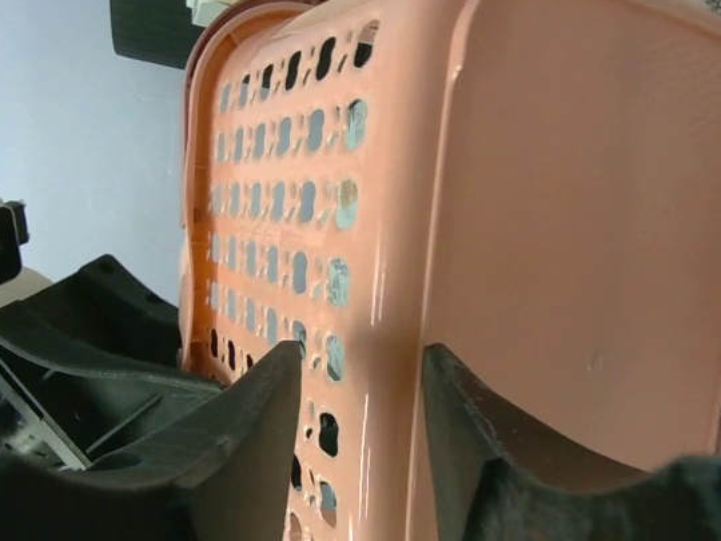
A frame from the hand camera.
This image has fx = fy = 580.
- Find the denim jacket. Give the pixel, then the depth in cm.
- I don't see the denim jacket anywhere in the frame.
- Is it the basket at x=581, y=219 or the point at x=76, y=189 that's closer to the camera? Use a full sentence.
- Of the basket at x=581, y=219 and the point at x=76, y=189, the lower depth value goes to the basket at x=581, y=219.
